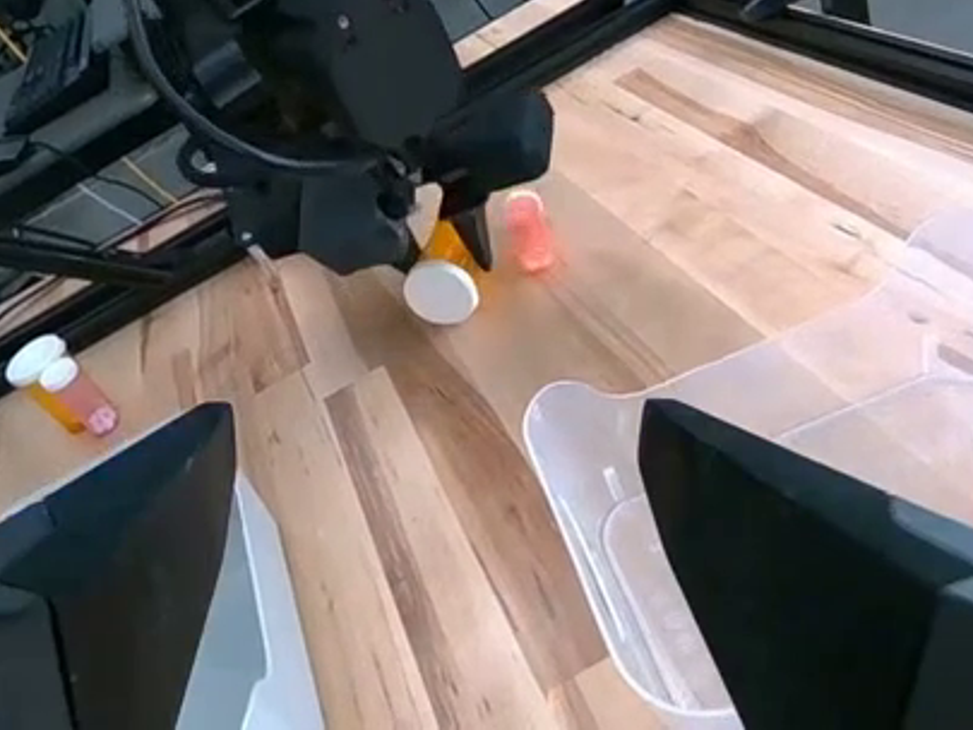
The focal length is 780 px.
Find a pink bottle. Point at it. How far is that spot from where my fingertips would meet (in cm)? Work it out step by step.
Where the fingertips would meet: pixel (452, 427), depth ≈ 10.9 cm
Pink bottle: pixel (66, 383), depth ≈ 53.9 cm
Ahead = object depth - fingertip depth = 53.9 - 10.9 = 43.0 cm
Right of the fingertips ≈ -22.6 cm
Down from the fingertips ≈ 4.3 cm
Straight-line distance = √(ahead² + right² + down²) = √(43.0² + (-22.6)² + 4.3²) = 48.8 cm
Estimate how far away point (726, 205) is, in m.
0.468
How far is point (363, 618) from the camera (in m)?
0.366
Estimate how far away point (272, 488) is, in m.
0.455
